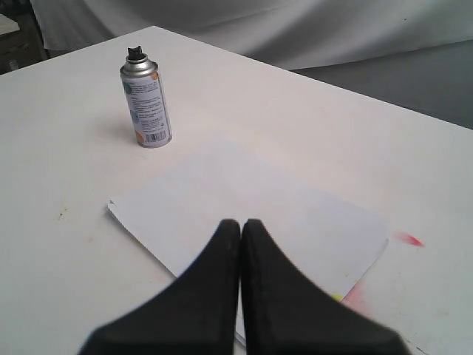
Operator: In this image, how far are the gripper's fingertips from the paper at (332, 238) in centimetres?
Robot: ~34.7 cm
